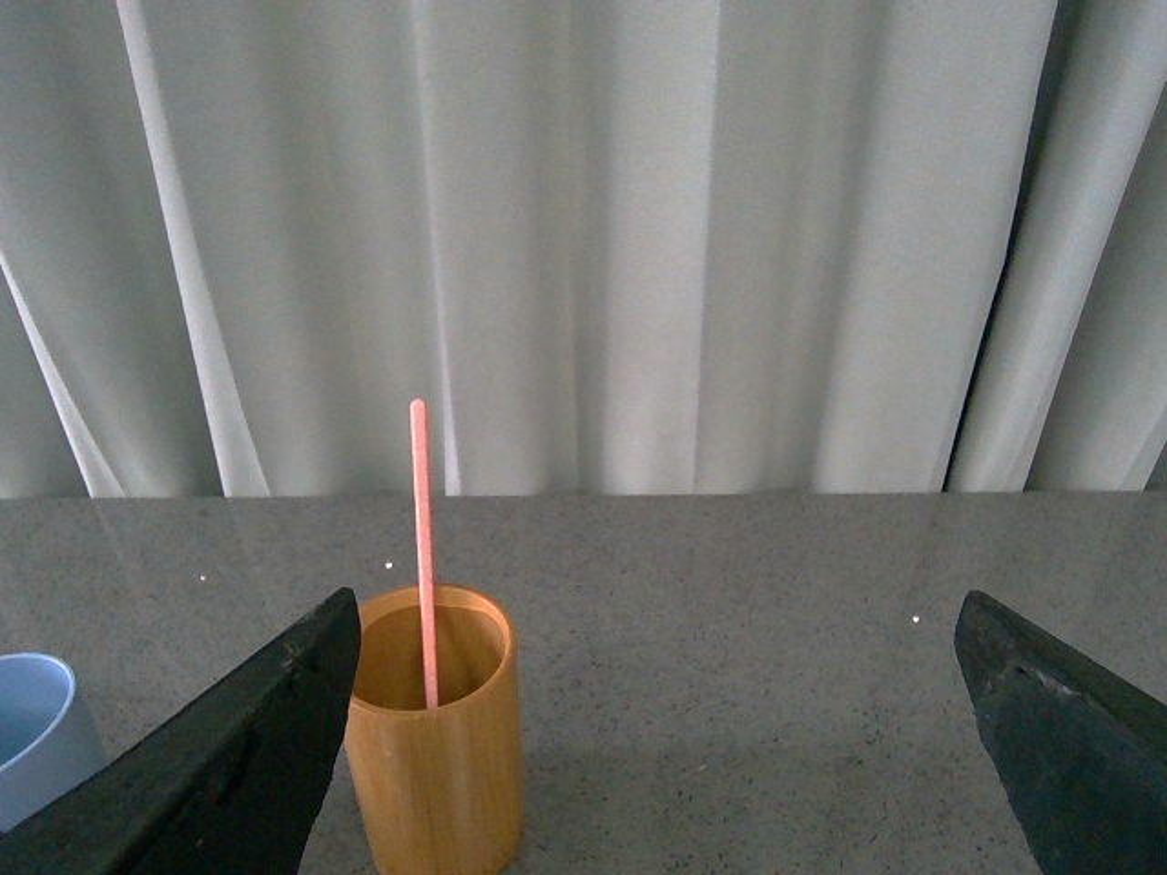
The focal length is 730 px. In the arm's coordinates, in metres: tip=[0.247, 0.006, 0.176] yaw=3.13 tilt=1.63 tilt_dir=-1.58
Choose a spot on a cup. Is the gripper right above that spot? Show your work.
Cup: pixel (434, 770)
Spot straight below the gripper: below the image
Error right in the image: about -0.073 m
Error up in the image: about 0.125 m
Image right, in the arm's axes = (cos(yaw), sin(yaw)) = (cos(3.13), sin(3.13)) = (-1.000, 0.012)
Image up, in the arm's axes = (-sin(yaw), cos(yaw)) = (-0.012, -1.000)
Move = error right * image right + error up * image up = -0.073 * (-1.000, 0.012) + 0.125 * (-0.012, -1.000) = (0.071, -0.126) m
Goal = tip + move = (0.247, 0.006) + (0.071, -0.126) = (0.318, -0.120) m
Length of the move = sqrt(0.071^2 + (-0.126)^2) = 0.145 m
Lined up (within 0.02 m)? 0.145 >= 0.02, so no
